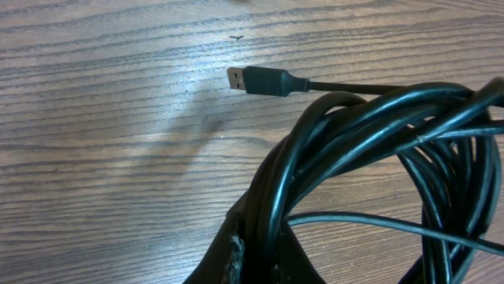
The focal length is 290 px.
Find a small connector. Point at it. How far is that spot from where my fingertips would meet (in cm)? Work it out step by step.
Where the fingertips would meet: pixel (258, 228), depth: about 9.5 cm
Small connector: pixel (263, 81), depth: about 14.8 cm
Forward = object depth - fingertip depth = 14.8 - 9.5 = 5.3 cm
Right of the fingertips: about 0.2 cm
Down from the fingertips: about -5.7 cm
Total distance = sqrt(forward^2 + right^2 + down^2) = sqrt(5.3^2 + 0.2^2 + (-5.7)^2) = 7.8 cm
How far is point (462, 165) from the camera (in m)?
0.107
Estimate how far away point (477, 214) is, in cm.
10.5
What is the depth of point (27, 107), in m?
0.175
